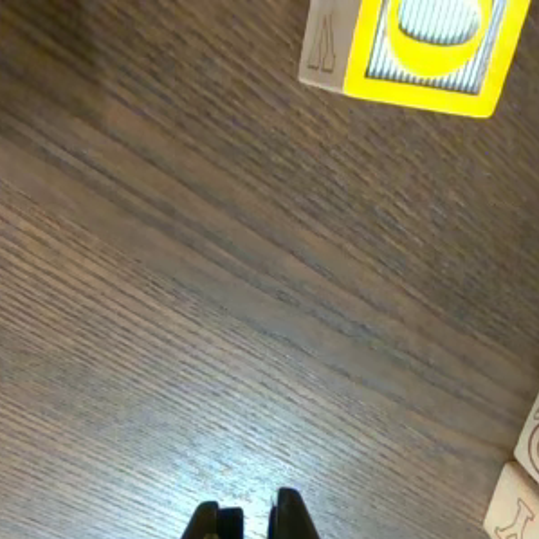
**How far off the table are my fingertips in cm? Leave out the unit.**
7

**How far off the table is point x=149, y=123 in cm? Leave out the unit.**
0

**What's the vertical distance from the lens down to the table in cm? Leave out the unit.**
14

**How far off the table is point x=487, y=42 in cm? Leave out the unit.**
3

